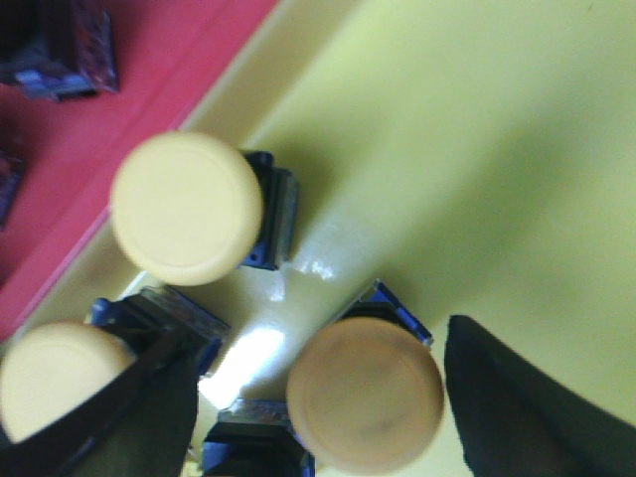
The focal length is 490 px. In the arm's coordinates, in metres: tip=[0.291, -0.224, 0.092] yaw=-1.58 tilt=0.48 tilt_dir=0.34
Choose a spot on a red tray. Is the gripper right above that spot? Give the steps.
Red tray: at (175, 47)
Where the gripper would land: (324, 360)
Offset right in the image: about -0.068 m
Offset up in the image: about 0.114 m
Image right, in the arm's axes = (cos(yaw), sin(yaw)) = (cos(-1.58), sin(-1.58)) = (-0.009, -1.000)
Image up, in the arm's axes = (-sin(yaw), cos(yaw)) = (1.000, -0.009)
Move = offset right * image right + offset up * image up = -0.068 * (-0.009, -1.000) + 0.114 * (1.000, -0.009) = (0.115, 0.067) m
New position = tip + move = (0.291, -0.224) + (0.115, 0.067) = (0.406, -0.157) m
Length of the move = sqrt(0.115^2 + 0.067^2) = 0.133 m
Lined up (within 0.02 m)? 0.133 >= 0.02, so no
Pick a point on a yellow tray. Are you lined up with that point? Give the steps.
Yellow tray: at (455, 136)
Where the gripper would land: (324, 360)
Offset right in the image: about 0.040 m
Offset up in the image: about 0.070 m
Image right, in the arm's axes = (cos(yaw), sin(yaw)) = (cos(-1.58), sin(-1.58)) = (-0.009, -1.000)
Image up, in the arm's axes = (-sin(yaw), cos(yaw)) = (1.000, -0.009)
Move = offset right * image right + offset up * image up = 0.040 * (-0.009, -1.000) + 0.070 * (1.000, -0.009) = (0.070, -0.041) m
New position = tip + move = (0.291, -0.224) + (0.070, -0.041) = (0.361, -0.265) m
Length of the move = sqrt(0.070^2 + (-0.041)^2) = 0.081 m
Lined up (within 0.02 m)? 0.081 >= 0.02, so no
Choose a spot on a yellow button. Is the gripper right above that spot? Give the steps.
Yellow button: at (186, 201)
Where the gripper would land: (324, 360)
Offset right in the image: about -0.033 m
Offset up in the image: about 0.040 m
Image right, in the arm's axes = (cos(yaw), sin(yaw)) = (cos(-1.58), sin(-1.58)) = (-0.009, -1.000)
Image up, in the arm's axes = (-sin(yaw), cos(yaw)) = (1.000, -0.009)
Move = offset right * image right + offset up * image up = -0.033 * (-0.009, -1.000) + 0.040 * (1.000, -0.009) = (0.040, 0.033) m
New position = tip + move = (0.291, -0.224) + (0.040, 0.033) = (0.331, -0.191) m
Length of the move = sqrt(0.040^2 + 0.033^2) = 0.052 m
Lined up (within 0.02 m)? 0.052 >= 0.02, so no
